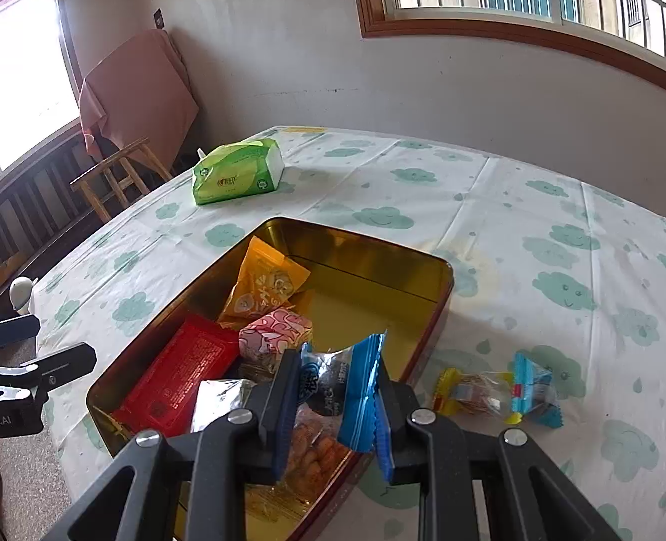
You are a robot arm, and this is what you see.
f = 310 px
The depth of the point at (388, 299) is 254 mm.
The scene depth at the point at (167, 299) is 300 mm.
The distance between the lens and the point at (283, 172) is 490 mm.
From the viewpoint of this photo, the point at (349, 288) is 271 mm away.
